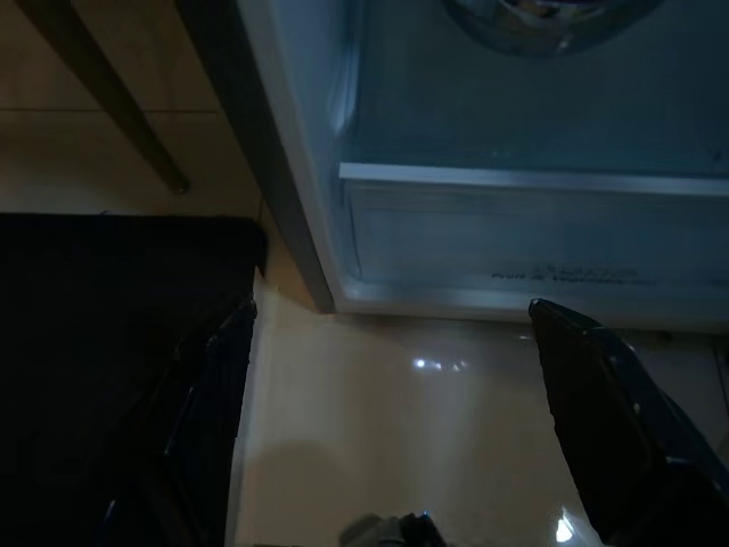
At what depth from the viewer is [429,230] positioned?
37.7 centimetres

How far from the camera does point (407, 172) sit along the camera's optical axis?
1.012 ft

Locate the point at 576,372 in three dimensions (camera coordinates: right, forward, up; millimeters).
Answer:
(39, 84, -18)

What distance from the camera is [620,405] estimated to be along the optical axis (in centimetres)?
7.0

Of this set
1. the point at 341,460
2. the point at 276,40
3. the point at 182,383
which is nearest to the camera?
the point at 182,383

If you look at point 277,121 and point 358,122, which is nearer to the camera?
point 277,121

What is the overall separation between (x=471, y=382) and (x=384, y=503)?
6.46 inches

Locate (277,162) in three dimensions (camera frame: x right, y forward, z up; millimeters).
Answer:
(-52, 271, 67)

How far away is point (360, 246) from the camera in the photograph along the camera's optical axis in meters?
0.417

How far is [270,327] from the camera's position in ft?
1.851

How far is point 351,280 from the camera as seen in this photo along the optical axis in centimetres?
48.6

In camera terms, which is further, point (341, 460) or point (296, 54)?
point (341, 460)

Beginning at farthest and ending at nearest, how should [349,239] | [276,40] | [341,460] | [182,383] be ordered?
1. [341,460]
2. [349,239]
3. [276,40]
4. [182,383]

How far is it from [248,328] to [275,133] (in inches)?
6.60

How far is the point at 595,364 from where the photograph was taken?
0.077m

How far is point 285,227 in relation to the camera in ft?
1.162

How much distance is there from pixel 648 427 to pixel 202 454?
0.068 meters

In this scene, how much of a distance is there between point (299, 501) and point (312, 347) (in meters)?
0.171

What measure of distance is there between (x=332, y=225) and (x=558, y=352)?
0.281 metres

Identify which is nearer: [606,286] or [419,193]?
[419,193]

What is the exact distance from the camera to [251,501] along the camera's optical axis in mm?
496

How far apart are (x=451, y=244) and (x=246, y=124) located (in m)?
0.215

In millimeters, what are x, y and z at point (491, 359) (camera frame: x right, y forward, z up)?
(150, 538, -100)
